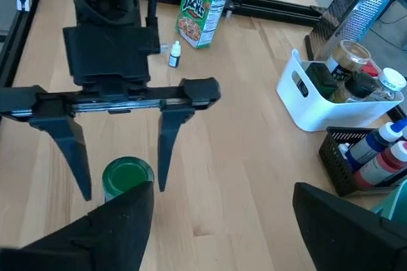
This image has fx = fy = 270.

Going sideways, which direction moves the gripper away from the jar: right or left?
Right.
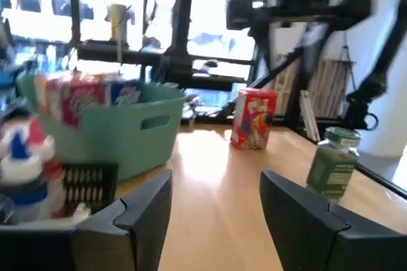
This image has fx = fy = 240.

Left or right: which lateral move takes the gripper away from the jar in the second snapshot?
Left.
